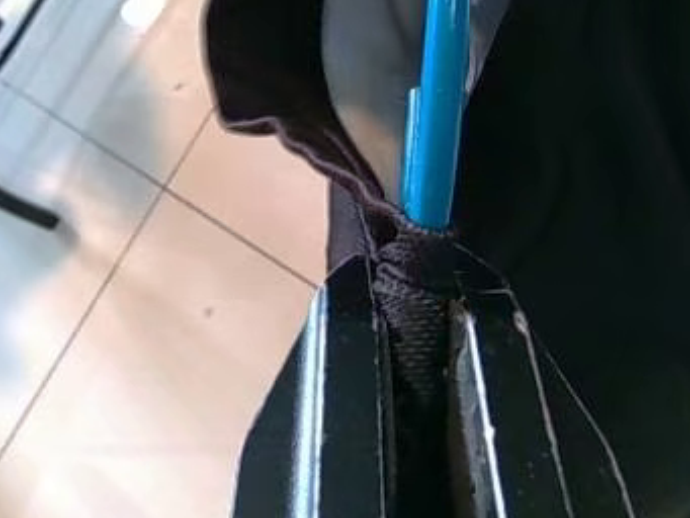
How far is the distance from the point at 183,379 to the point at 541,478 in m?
0.949

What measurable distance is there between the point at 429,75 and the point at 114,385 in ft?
3.227

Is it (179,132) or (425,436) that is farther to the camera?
(179,132)

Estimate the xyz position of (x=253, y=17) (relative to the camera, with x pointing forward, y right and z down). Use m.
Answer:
(0.155, -0.018, -0.047)

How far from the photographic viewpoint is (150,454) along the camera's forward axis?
98.2cm

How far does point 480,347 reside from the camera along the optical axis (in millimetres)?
80

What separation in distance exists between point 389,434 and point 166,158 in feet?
3.380

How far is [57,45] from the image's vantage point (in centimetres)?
117.3

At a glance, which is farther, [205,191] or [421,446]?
[205,191]

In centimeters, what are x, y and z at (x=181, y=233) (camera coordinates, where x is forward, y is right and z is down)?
(103.4, -20.8, -3.4)

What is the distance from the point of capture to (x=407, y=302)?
88 mm

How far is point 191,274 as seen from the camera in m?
1.017

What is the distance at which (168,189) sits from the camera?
105.4 centimetres

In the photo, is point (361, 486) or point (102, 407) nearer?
point (361, 486)

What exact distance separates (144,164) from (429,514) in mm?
1048

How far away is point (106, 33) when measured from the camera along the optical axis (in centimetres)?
114.7

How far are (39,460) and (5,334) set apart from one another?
17.5 cm

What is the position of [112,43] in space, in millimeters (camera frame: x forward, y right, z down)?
(1141, -334, -308)

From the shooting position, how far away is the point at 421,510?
76 millimetres

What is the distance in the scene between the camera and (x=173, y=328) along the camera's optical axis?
3.309ft
